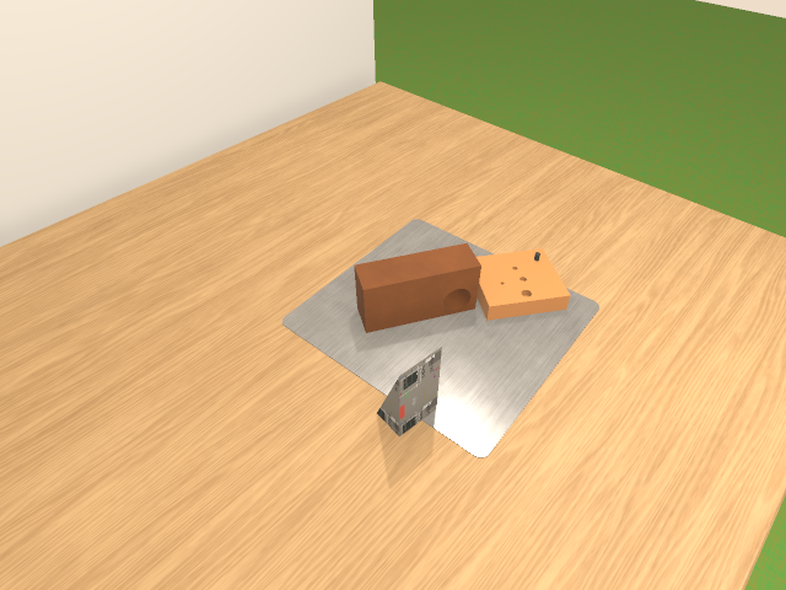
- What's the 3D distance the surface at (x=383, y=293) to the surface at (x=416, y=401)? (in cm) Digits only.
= 13
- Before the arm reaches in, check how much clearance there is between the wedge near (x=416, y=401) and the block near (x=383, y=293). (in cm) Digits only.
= 8
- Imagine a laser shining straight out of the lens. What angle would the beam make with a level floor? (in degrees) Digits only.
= 44
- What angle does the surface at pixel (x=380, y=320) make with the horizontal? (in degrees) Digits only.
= 90
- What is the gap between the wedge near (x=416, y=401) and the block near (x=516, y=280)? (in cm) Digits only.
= 13
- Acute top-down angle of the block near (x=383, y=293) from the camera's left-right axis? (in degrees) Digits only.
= 16
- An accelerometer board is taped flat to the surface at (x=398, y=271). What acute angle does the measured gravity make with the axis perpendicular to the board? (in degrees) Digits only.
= 0
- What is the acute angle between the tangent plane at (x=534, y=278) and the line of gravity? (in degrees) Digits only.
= 90
